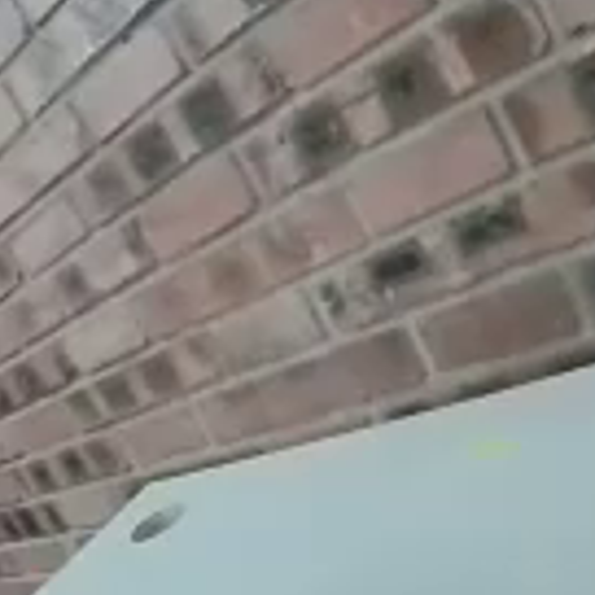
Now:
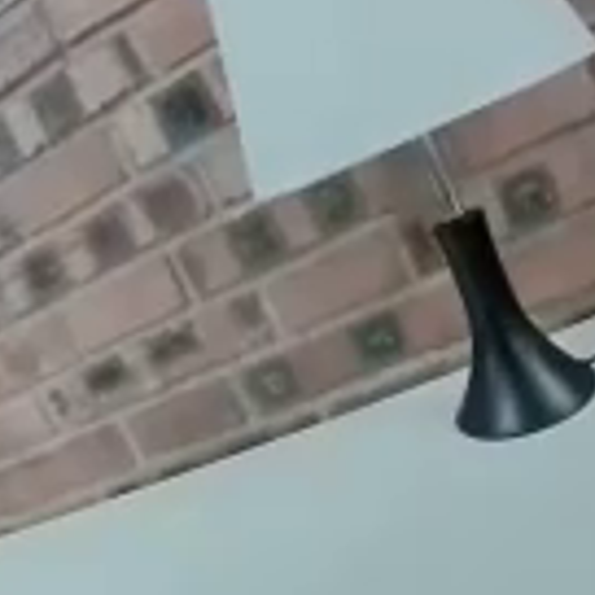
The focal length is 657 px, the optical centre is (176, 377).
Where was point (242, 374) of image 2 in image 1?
[581, 266]
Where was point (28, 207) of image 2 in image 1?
[300, 51]
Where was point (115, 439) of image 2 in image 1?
[403, 347]
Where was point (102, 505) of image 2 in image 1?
[380, 428]
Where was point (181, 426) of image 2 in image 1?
[491, 333]
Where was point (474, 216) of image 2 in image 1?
out of view
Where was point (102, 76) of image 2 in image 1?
out of view
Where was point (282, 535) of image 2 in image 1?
out of view
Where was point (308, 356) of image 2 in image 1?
out of view
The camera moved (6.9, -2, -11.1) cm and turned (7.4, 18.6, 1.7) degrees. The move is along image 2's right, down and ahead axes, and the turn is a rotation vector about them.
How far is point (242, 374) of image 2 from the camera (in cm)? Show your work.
Match in image 1: (581, 266)
Lens distortion: too large to triangulate
Depth ≈ 58.0 cm
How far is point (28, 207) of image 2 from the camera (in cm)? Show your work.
Match in image 1: (300, 51)
Lens distortion: too large to triangulate
Depth ≈ 58.1 cm
